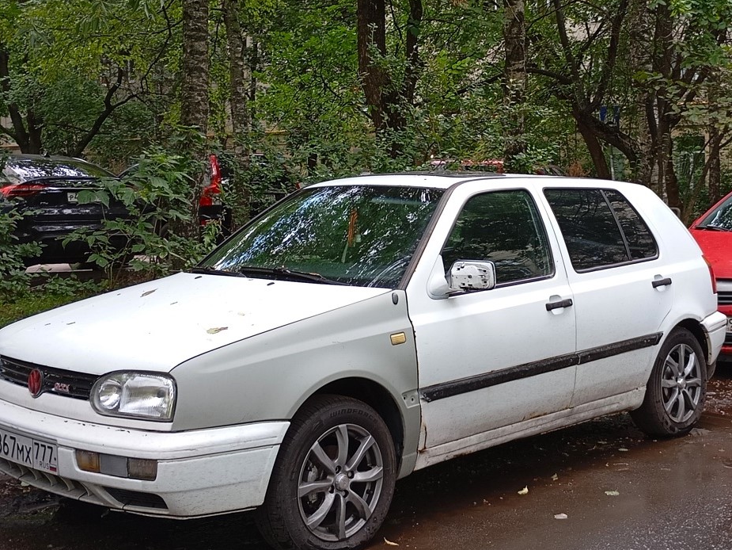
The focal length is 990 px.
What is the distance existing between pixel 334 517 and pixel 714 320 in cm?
342

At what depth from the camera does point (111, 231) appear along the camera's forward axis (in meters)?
7.45

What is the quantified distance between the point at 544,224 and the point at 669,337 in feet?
4.22

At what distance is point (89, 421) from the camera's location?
3951 millimetres

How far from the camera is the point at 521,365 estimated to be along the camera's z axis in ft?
16.8

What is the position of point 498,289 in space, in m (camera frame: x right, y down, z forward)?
(0.68, 0.08, 5.11)

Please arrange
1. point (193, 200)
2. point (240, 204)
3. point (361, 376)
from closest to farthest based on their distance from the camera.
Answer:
point (361, 376)
point (193, 200)
point (240, 204)

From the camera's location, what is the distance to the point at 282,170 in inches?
364

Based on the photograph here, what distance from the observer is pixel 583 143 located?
68.9 ft

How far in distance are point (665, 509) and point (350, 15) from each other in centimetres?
1439

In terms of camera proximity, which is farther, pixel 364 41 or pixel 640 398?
pixel 364 41

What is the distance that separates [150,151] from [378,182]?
2418 mm

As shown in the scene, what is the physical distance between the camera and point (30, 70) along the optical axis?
22.3 metres

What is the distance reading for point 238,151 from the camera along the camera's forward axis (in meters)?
9.62

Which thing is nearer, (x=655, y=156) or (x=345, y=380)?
(x=345, y=380)

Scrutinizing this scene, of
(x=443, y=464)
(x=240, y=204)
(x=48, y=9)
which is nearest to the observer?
(x=443, y=464)

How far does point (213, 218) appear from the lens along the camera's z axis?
9.04 meters

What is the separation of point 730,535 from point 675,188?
11906 millimetres

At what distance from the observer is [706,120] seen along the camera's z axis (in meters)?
11.9

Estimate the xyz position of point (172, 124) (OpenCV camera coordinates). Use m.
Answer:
(-1.59, -1.23, 8.10)

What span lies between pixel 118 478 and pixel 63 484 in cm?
40

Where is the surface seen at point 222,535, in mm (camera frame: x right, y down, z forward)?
(-684, 1242, 4696)

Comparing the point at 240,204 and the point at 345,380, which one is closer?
the point at 345,380
